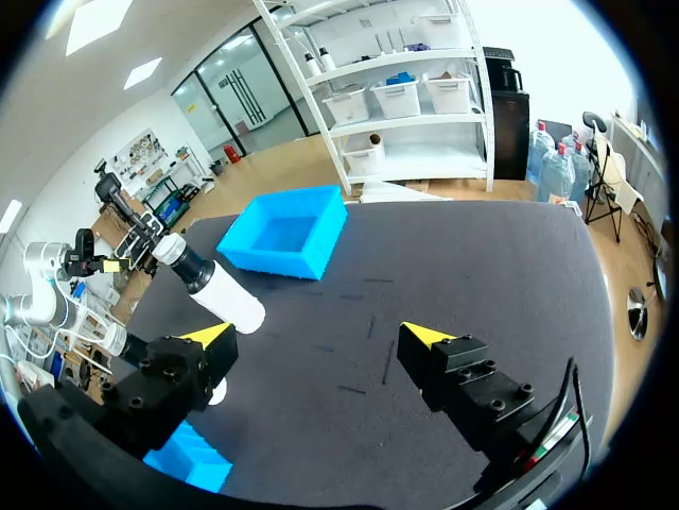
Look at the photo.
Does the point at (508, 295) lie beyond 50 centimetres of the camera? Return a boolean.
False
